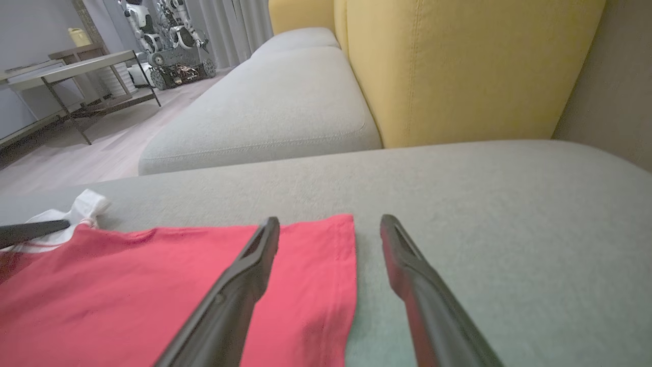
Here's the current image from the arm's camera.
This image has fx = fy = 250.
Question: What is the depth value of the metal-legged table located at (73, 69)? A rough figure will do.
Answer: ~1.5 m.

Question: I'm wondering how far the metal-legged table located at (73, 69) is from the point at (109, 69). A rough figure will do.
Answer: ~1.4 m.

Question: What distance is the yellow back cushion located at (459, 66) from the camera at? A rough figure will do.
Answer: ~0.4 m.

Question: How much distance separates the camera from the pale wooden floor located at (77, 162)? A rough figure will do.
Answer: ~1.5 m.

